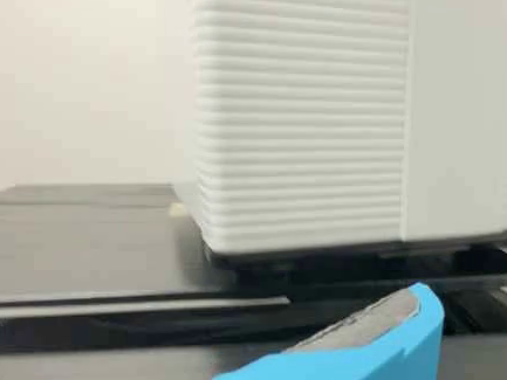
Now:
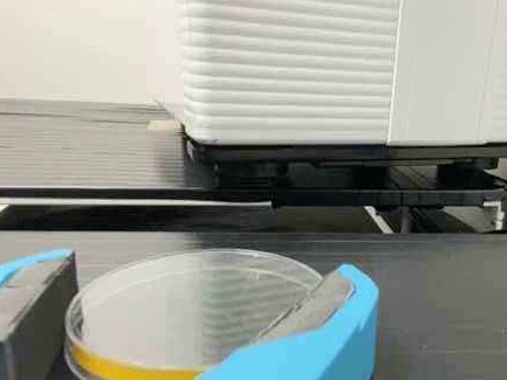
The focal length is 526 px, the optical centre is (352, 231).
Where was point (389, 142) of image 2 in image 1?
[402, 238]
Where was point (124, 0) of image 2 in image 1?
[147, 86]
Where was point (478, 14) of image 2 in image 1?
[484, 113]
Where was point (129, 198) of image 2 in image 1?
[149, 302]
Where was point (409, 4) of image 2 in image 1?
[416, 109]
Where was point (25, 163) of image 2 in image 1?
[50, 265]
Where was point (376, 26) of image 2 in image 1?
[385, 132]
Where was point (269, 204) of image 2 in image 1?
[287, 301]
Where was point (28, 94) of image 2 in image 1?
[56, 177]
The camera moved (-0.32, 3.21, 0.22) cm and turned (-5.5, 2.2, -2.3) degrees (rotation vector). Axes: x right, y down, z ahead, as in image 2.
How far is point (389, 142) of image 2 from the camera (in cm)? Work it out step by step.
Same point in image 1: (402, 238)
Lens distortion: small
Without the rotation = (402, 238) rotated by (5.5, -2.2, 2.3) degrees = (382, 189)
Shift in y = 189 - 142 = 47 px
Pixels from centre = 189 - 231 = -42 px
Depth = (focal length * move down - pixels from centre * move ahead) / shift = (526 * 3.21 - (-42) * 0.22) / 47 = (1688.46 - (-9.24)) / 47 = 1697.7 / 47 = 36.1 cm
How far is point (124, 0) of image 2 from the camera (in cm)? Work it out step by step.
Same point in image 1: (147, 86)
Lens distortion: small
Without the rotation = (147, 86) rotated by (5.5, -2.2, 2.3) degrees = (123, 18)
Shift in y = 18 - 0 = 18 px
Pixels from centre = 18 - 231 = -213 px
Depth = (focal length * move down - pixels from centre * move ahead) / shift = (526 * 3.21 - (-213) * 0.22) / 18 = (1688.46 - (-46.86)) / 18 = 1735.32 / 18 = 96.4 cm
